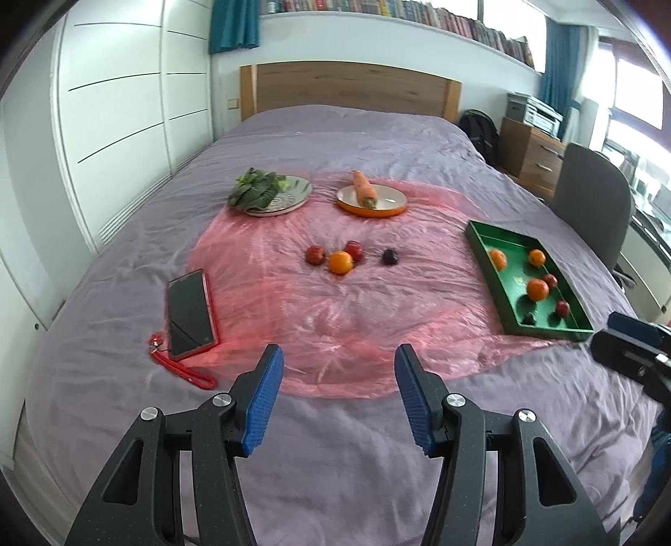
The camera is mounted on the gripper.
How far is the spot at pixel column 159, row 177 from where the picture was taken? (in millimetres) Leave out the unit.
1029
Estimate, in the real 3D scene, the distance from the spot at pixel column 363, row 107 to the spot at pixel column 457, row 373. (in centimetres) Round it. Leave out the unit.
176
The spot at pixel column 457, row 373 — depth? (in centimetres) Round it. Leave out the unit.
27
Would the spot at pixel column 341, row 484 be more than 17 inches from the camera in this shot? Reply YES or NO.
NO
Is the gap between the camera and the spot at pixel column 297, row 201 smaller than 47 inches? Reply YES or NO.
YES
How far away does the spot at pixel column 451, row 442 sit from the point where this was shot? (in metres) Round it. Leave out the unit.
0.06
